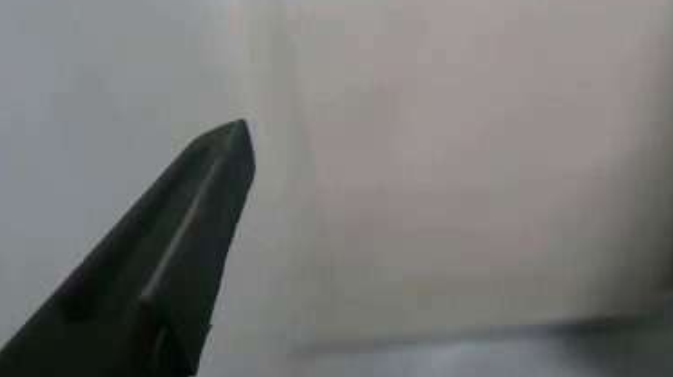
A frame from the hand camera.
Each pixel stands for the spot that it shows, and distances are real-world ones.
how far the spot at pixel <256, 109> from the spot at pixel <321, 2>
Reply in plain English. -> I get 119 millimeters.
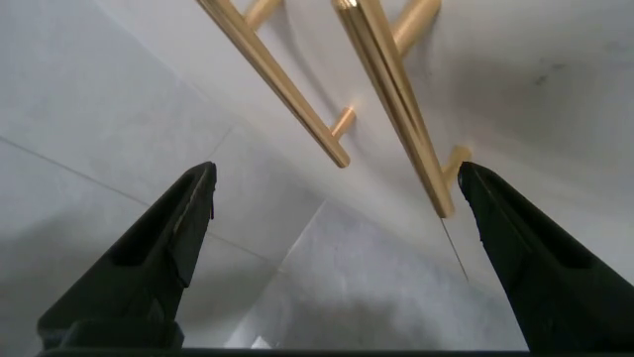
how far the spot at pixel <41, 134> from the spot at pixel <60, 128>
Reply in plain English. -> I get 23 millimeters.
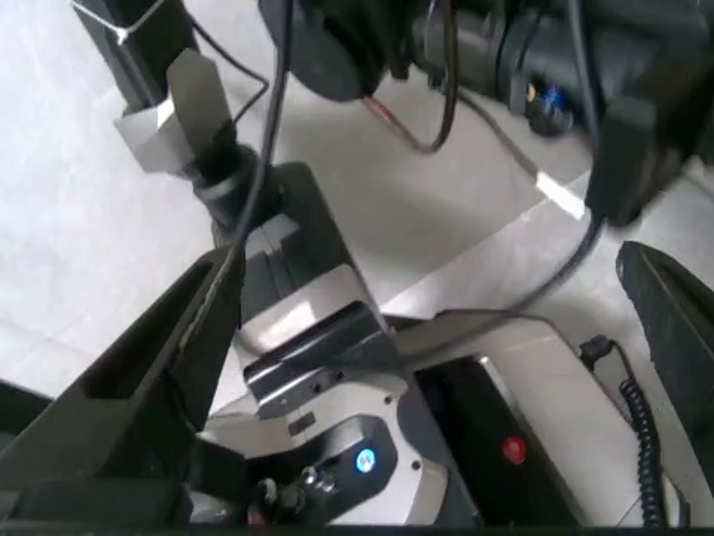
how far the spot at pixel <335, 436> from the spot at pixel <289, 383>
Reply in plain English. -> I get 78 millimeters.
